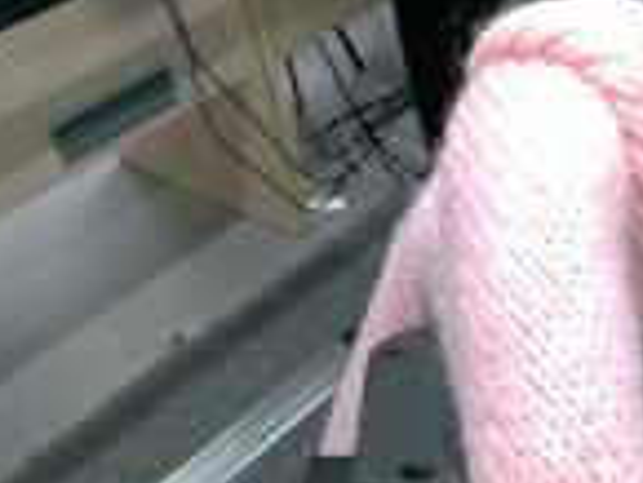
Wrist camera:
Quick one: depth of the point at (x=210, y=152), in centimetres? I'd estimate 183.6cm.
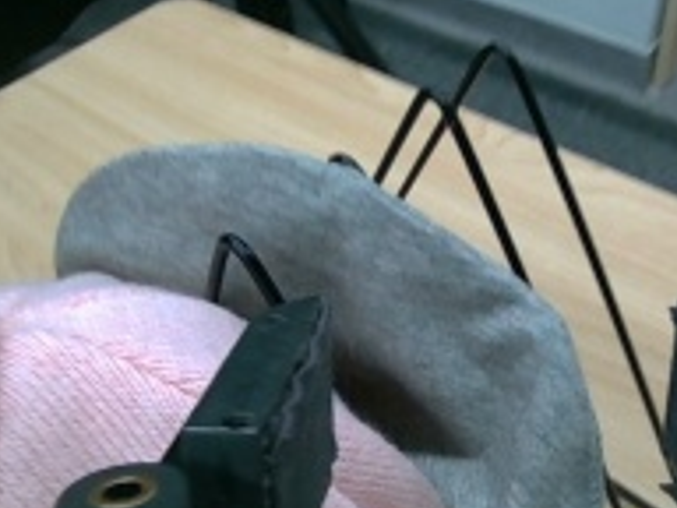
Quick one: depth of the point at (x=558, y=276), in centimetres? I'd estimate 37.3cm.
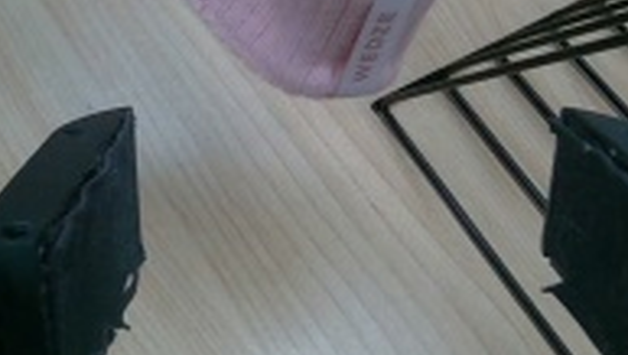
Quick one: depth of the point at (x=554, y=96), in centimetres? I'd estimate 31.2cm.
